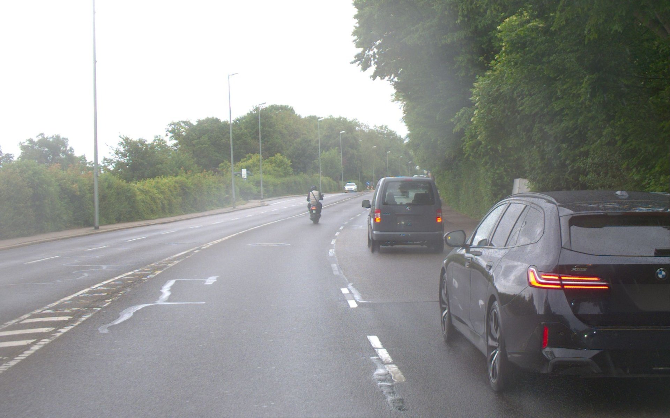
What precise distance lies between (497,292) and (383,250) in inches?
796

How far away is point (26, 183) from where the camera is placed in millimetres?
43925

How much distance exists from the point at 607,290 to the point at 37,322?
25.1ft

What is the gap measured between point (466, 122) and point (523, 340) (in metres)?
41.1

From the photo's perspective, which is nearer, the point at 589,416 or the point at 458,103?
the point at 589,416

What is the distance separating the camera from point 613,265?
7.48 meters

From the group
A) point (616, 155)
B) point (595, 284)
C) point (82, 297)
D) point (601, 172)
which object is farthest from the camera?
point (601, 172)

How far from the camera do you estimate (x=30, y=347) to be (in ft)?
36.9

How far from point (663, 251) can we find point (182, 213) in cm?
6271

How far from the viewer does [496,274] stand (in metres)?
7.58

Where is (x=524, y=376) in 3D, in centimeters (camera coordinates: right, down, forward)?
(121, 107, 753)

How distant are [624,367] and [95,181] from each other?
48.9 metres

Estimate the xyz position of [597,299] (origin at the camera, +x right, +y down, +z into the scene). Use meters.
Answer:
(1.67, 0.59, 7.53)

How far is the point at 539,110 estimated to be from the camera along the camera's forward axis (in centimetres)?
2839

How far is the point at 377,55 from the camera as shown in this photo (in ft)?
168

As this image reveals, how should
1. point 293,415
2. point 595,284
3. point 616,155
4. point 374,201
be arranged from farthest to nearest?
point 374,201 → point 616,155 → point 293,415 → point 595,284

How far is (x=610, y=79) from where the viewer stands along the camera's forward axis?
22407 millimetres

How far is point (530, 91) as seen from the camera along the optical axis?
28.7 m

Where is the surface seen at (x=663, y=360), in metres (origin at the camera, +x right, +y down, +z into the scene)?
(2.05, 0.97, 7.43)

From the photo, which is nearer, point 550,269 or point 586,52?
point 550,269

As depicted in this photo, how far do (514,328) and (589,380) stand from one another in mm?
575

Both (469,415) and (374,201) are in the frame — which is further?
(374,201)

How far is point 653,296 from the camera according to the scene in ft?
24.6
